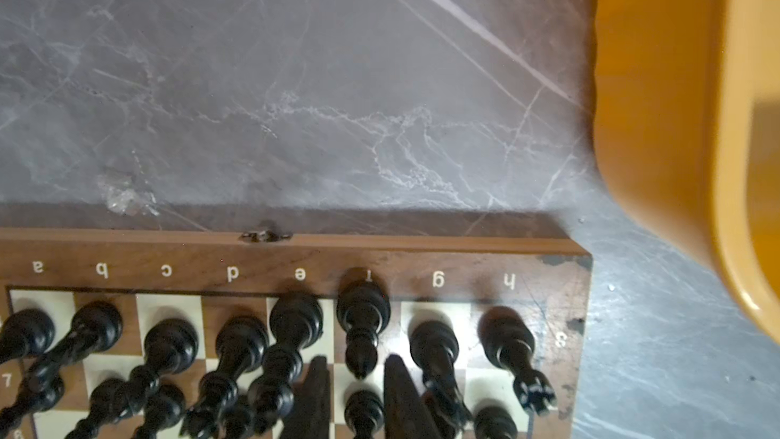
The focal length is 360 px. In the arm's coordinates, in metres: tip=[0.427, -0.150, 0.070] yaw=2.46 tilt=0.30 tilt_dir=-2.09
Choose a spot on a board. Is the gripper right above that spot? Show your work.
Board: at (201, 277)
Spot straight below the gripper: (359, 317)
Gap right in the image ≈ -0.059 m
Gap up in the image ≈ 0.008 m
Image right, in the arm's axes = (cos(yaw), sin(yaw)) = (cos(2.46), sin(2.46)) = (-0.777, 0.630)
Image up, in the arm's axes = (-sin(yaw), cos(yaw)) = (-0.630, -0.777)
Move = gap right × image right + gap up × image up = -0.059 × (-0.777, 0.630) + 0.008 × (-0.630, -0.777) = (0.041, -0.043) m
New position = tip + move = (0.427, -0.150) + (0.041, -0.043) = (0.468, -0.193) m
Length of the move = √(0.041² + (-0.043)²) = 0.059 m
Lined up (within 0.02 m)? 0.059 ≥ 0.02, so no
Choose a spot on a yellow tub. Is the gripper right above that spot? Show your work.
Yellow tub: at (738, 23)
Spot straight below the gripper: (359, 317)
Gap right in the image ≈ 0.071 m
Gap up in the image ≈ 0.079 m
Image right, in the arm's axes = (cos(yaw), sin(yaw)) = (cos(2.46), sin(2.46)) = (-0.777, 0.630)
Image up, in the arm's axes = (-sin(yaw), cos(yaw)) = (-0.630, -0.777)
Move = gap right × image right + gap up × image up = 0.071 × (-0.777, 0.630) + 0.079 × (-0.630, -0.777) = (-0.105, -0.017) m
New position = tip + move = (0.427, -0.150) + (-0.105, -0.017) = (0.322, -0.167) m
Length of the move = √((-0.105)² + (-0.017)²) = 0.106 m
Lined up (within 0.02 m)? 0.106 ≥ 0.02, so no
